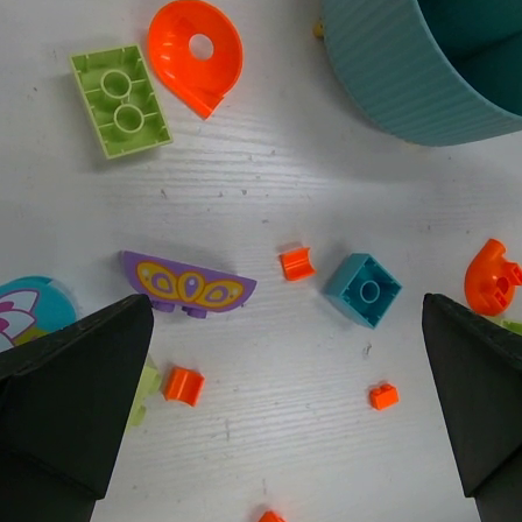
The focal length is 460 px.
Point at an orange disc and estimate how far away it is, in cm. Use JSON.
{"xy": [200, 82], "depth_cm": 23.6}
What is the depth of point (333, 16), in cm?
23.5
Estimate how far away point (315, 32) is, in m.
0.269
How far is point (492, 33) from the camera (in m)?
0.221
